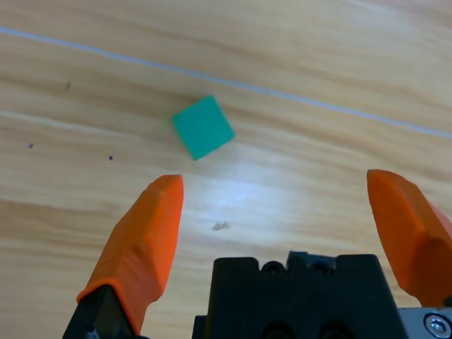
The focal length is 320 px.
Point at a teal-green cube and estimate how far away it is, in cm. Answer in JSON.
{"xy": [202, 125], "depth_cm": 25.6}
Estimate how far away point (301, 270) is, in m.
0.078
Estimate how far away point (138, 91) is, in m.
0.281
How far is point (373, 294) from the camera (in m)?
0.070
